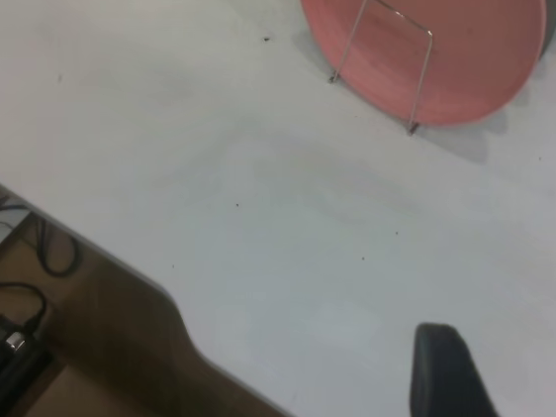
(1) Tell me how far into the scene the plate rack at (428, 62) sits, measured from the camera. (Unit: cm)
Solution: 48.7
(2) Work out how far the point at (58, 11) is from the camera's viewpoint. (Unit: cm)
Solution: 55.1
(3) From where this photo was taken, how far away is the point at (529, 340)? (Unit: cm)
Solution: 43.4
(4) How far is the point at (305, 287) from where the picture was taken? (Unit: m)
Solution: 0.442
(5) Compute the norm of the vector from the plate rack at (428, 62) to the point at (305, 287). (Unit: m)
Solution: 0.207
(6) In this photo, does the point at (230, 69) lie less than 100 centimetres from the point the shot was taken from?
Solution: Yes.
